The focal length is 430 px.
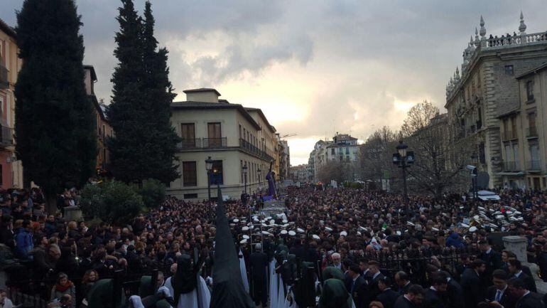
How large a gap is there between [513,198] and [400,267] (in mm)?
20269

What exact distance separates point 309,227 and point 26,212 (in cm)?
907

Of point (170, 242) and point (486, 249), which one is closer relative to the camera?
point (486, 249)

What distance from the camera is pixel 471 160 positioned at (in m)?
34.1

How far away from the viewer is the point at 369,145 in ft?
232

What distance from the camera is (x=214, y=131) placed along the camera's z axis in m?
42.8

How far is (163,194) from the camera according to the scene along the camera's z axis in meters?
25.9

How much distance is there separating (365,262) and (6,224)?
25.5ft

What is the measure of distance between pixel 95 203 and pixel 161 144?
55.2 feet

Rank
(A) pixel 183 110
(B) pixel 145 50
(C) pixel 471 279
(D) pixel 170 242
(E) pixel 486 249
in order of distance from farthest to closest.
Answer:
(A) pixel 183 110 → (B) pixel 145 50 → (D) pixel 170 242 → (E) pixel 486 249 → (C) pixel 471 279

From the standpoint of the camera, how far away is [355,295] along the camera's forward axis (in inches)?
272

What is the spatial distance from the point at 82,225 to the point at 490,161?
4067cm

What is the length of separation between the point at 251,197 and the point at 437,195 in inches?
733

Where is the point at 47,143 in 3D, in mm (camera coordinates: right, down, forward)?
(-8951, -422, 16828)

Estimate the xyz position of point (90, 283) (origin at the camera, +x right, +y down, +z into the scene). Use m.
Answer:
(-2.83, 2.00, 6.59)

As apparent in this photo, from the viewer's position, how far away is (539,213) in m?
17.3

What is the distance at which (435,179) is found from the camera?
93.1 feet

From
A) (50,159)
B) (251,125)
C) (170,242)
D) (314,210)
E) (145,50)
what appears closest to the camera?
(170,242)

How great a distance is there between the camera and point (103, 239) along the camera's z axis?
11039mm

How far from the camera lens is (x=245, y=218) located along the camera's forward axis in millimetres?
21062

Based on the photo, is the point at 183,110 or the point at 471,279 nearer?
the point at 471,279

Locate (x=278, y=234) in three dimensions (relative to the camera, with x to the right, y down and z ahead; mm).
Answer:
(154, 2680, 14203)

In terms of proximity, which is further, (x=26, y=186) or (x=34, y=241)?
(x=26, y=186)
